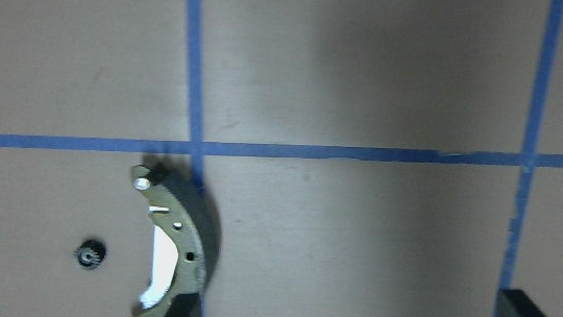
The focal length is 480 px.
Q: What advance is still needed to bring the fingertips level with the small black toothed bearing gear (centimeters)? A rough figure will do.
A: 20
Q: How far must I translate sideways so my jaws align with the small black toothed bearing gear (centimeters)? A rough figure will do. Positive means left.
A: +18
